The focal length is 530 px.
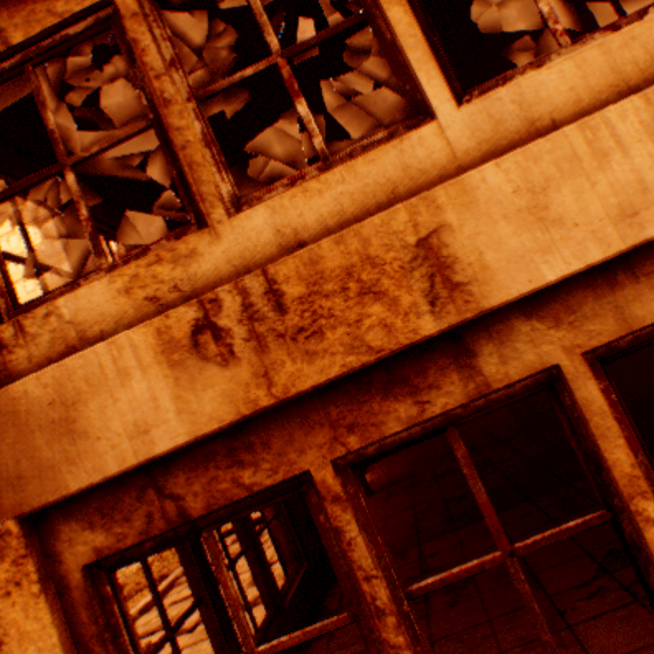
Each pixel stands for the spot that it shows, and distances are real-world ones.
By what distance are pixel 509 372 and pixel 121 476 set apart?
7.05 feet

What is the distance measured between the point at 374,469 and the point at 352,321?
13833 mm

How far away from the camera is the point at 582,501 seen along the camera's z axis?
20.9 ft

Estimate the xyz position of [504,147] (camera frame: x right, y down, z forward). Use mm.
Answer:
(937, -944, 2787)

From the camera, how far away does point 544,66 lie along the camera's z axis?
9.37 ft

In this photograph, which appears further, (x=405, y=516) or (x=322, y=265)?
(x=405, y=516)

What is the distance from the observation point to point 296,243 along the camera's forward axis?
2891mm

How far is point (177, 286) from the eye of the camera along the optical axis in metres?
2.96

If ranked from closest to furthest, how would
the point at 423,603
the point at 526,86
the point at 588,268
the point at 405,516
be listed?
1. the point at 588,268
2. the point at 526,86
3. the point at 423,603
4. the point at 405,516

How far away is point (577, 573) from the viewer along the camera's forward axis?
4749 millimetres

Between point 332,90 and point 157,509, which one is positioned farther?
point 332,90

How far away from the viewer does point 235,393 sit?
8.96ft

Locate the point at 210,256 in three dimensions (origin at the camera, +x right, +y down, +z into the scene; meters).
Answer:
(-0.65, -0.39, 2.95)

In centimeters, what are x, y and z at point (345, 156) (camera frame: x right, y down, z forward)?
(11, -95, 296)

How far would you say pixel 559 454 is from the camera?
8.80 metres

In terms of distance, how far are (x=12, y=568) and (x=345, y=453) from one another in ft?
6.16

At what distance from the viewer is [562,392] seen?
269 cm

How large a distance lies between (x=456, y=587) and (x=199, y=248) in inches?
181

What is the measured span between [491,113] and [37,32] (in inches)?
108

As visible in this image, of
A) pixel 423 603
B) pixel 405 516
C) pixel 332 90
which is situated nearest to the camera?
pixel 423 603

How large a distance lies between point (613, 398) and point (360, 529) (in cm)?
144

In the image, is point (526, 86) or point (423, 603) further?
point (423, 603)

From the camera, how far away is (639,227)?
254 centimetres
